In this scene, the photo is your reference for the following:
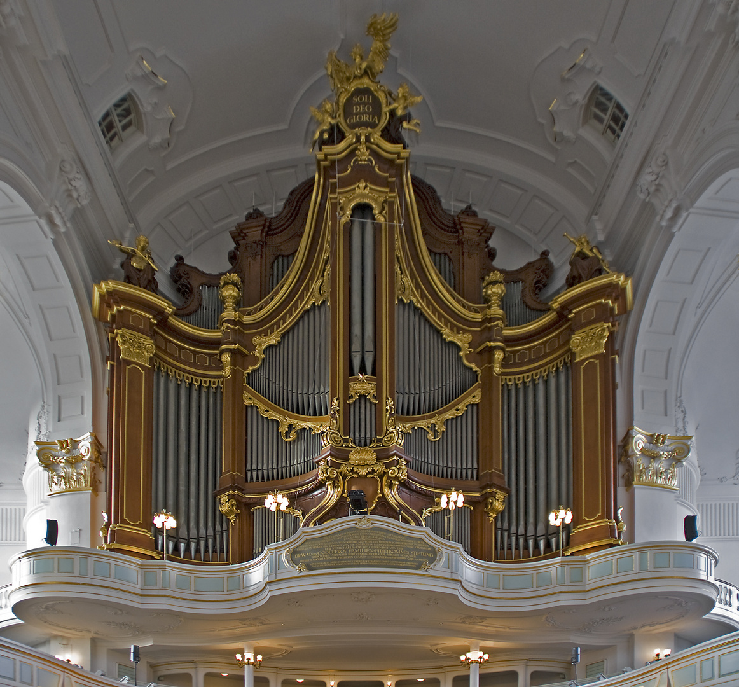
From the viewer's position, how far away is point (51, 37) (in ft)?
73.2

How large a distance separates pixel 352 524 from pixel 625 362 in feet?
23.1

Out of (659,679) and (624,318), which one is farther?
(624,318)

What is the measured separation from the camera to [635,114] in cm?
2470

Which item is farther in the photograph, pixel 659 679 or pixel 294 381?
pixel 294 381

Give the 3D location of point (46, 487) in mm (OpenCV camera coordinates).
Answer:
(-6388, 2846, 26328)

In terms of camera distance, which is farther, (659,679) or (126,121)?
(126,121)

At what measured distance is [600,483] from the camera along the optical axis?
24.0 m

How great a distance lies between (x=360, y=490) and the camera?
23.3 metres

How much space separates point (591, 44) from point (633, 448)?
7.70 metres

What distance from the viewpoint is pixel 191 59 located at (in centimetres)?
2639

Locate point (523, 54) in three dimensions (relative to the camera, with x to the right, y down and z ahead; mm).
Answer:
(3057, -5754, 26531)

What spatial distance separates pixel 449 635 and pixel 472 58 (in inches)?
453

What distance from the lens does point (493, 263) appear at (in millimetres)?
29109

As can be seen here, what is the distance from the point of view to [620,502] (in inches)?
965

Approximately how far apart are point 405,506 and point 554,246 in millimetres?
8559

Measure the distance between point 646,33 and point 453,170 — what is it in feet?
22.6

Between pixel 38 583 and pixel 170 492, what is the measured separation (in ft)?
11.9

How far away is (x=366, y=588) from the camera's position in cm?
2159

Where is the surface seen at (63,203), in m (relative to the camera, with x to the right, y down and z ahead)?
(-5.64, -2.58, 24.61)

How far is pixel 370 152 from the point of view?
26.5 meters
